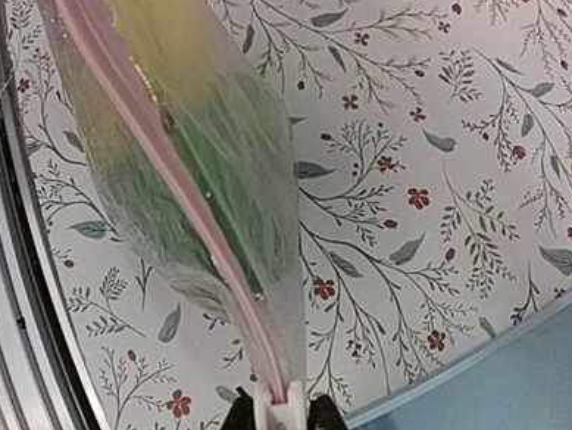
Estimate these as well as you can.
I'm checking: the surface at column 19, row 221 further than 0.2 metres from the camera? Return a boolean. True
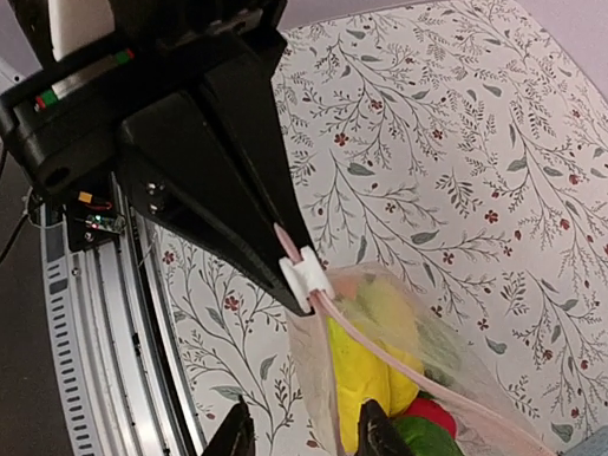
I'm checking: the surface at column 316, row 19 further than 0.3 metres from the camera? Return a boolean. True
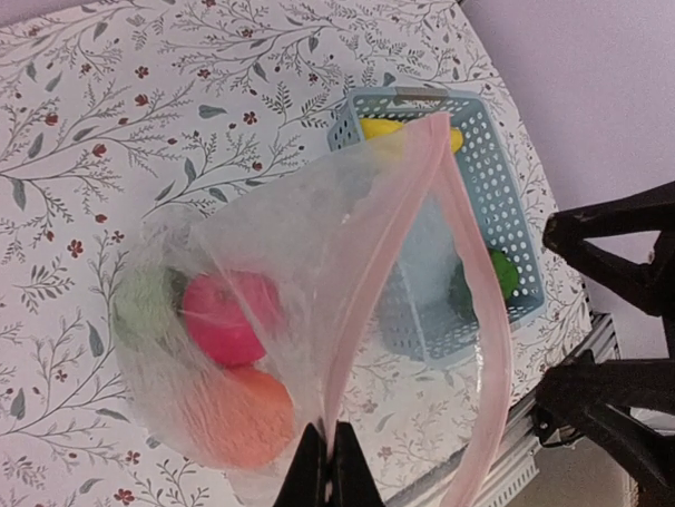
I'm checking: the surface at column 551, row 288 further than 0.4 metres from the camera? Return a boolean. True
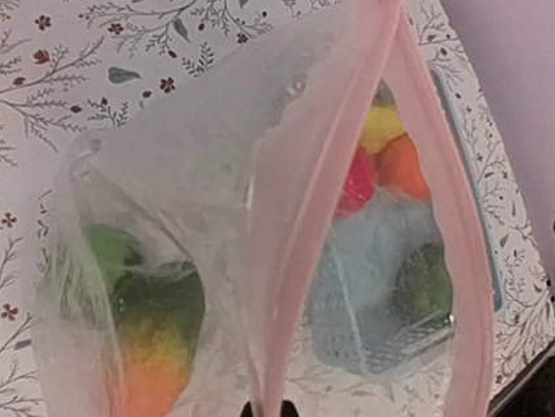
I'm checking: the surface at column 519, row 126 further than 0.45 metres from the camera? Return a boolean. True
